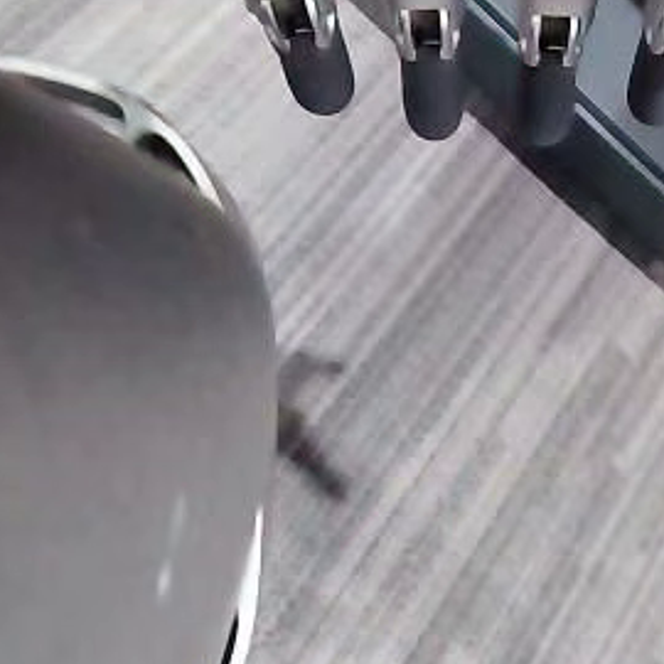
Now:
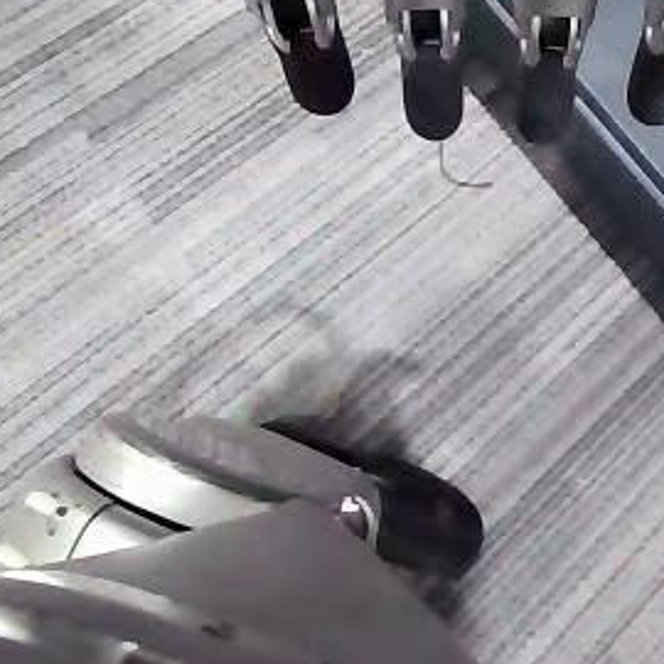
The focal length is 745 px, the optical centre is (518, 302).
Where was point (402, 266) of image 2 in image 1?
[243, 120]
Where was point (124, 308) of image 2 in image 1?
out of view
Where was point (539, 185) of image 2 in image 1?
[364, 29]
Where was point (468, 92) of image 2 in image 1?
out of view
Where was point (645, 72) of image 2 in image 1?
on the gripper
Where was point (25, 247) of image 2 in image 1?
out of view
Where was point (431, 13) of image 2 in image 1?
on the gripper
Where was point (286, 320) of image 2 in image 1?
hidden
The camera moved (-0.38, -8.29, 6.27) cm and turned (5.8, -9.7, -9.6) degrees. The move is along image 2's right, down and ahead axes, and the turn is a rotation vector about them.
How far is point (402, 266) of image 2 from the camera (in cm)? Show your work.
In image 1: (243, 120)
Lens distortion: small
With the camera's turn undone = (243, 120) rotated by (-5.8, 9.7, 9.6) degrees = (408, 174)
Parallax in y = 174 - 266 = -92 px
Pixels from centre = 174 - 302 = -128 px
Depth = (focal length * move down - pixels from centre * move ahead) / parallax = (745 * (-8.29) - (-128) * 6.27) / (-92) = (-6176.05 - (-802.56)) / (-92) = -5373.49 / (-92) = 58.4 cm
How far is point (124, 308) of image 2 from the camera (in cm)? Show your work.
In image 1: out of view, so can't triangulate
Estimated depth ~ 53.4 cm
